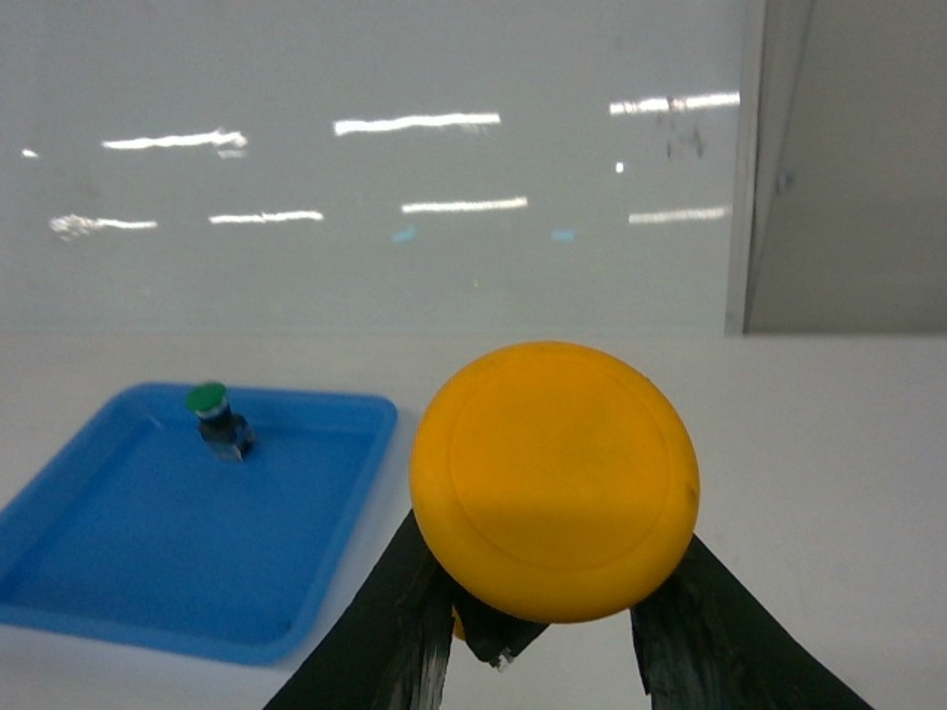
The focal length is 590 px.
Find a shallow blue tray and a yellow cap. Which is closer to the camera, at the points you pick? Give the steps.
Shallow blue tray: pixel (126, 502), depth ≈ 54.9 cm
Yellow cap: pixel (557, 487), depth ≈ 7.1 cm
Comparison: 7.1 < 54.9
Closer: yellow cap
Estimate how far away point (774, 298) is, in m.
0.638
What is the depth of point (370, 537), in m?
0.482
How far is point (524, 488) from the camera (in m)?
0.071
